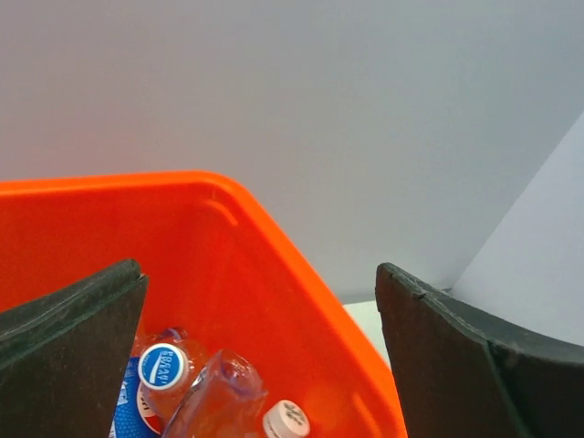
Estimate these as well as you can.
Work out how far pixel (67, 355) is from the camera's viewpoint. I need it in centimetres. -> Approx. 9.1 centimetres.
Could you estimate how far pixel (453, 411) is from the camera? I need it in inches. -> Approx. 3.3 inches.
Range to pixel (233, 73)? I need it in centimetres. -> Approx. 45.5 centimetres.
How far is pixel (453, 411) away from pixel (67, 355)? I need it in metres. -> Approx. 0.089 metres.
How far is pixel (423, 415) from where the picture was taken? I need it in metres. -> Approx. 0.100 metres.
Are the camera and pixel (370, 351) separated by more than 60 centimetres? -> No.
